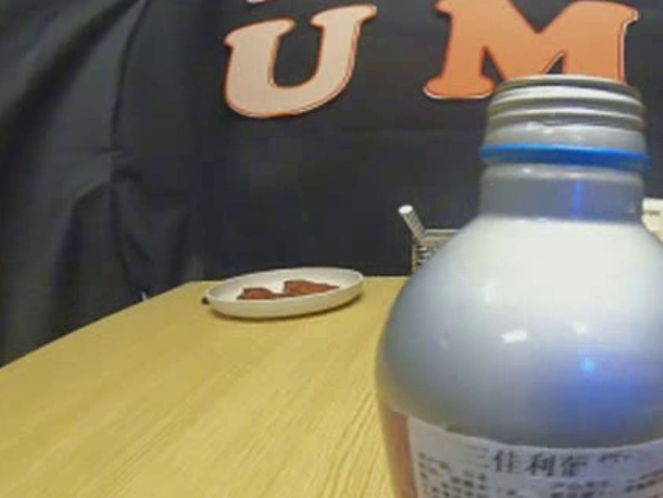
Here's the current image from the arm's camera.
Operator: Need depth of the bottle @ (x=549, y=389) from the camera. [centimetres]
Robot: 6.6 centimetres
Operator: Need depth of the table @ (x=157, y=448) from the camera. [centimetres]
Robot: 28.2 centimetres
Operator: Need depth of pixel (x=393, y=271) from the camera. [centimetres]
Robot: 79.7 centimetres
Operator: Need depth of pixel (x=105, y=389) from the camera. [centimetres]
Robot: 39.9 centimetres
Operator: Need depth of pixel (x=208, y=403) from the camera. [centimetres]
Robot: 34.7 centimetres
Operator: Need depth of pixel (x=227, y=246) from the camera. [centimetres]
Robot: 91.2 centimetres
